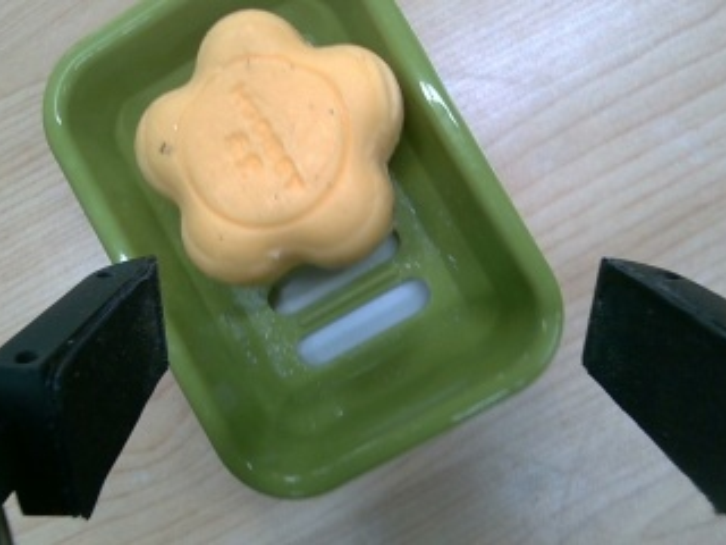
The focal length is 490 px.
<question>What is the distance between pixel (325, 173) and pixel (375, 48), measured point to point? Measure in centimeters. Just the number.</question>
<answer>4.1</answer>
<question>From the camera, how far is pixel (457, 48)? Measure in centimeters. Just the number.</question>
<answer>15.1</answer>
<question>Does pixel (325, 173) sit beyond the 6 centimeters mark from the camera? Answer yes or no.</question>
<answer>Yes</answer>
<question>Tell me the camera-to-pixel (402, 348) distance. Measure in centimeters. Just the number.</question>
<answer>14.2</answer>
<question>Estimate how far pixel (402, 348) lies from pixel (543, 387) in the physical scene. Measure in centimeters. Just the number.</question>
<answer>4.7</answer>
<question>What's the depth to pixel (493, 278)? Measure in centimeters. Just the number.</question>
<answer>13.4</answer>
